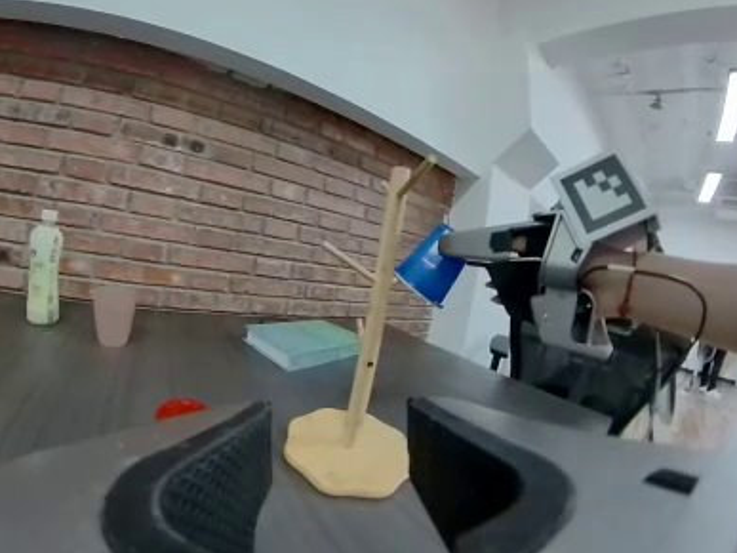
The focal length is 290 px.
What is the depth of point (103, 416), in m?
0.26
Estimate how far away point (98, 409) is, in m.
0.27
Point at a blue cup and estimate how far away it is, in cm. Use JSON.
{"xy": [427, 264], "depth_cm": 28.9}
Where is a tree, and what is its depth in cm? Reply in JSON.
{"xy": [372, 336], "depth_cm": 30.4}
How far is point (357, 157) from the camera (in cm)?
97.0
